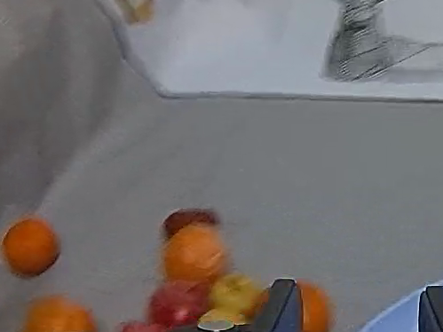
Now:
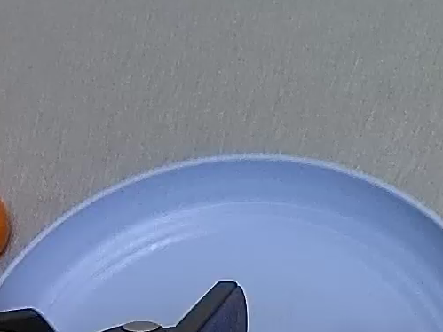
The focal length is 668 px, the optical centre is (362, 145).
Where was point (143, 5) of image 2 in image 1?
[411, 129]
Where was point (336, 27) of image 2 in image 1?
out of view
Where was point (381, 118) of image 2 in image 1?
out of view
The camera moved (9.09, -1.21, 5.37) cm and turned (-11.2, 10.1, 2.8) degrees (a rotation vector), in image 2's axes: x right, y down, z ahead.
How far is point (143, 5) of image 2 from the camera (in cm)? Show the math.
Match in image 1: (411, 129)
Lens distortion: too large to triangulate
Depth ≈ 41.0 cm
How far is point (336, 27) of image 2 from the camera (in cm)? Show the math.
Match in image 1: out of view, so can't triangulate
Depth ≈ 38.2 cm
